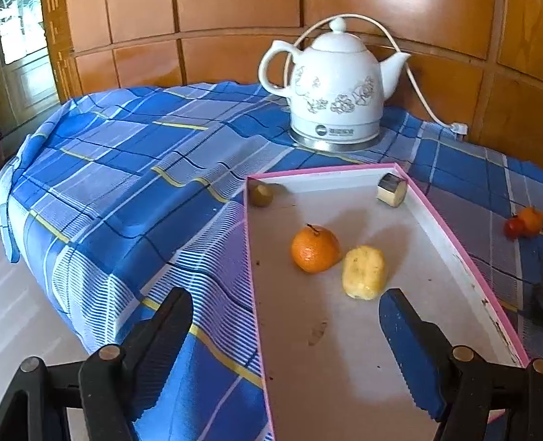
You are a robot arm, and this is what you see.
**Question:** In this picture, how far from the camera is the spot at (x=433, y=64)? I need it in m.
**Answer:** 0.443

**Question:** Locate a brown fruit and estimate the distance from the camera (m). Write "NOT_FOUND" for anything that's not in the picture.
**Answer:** (x=260, y=194), 0.325m

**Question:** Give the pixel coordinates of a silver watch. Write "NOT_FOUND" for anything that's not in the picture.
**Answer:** NOT_FOUND

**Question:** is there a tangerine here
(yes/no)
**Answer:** Yes

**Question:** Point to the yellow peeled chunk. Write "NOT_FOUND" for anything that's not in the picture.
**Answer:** (x=364, y=272)

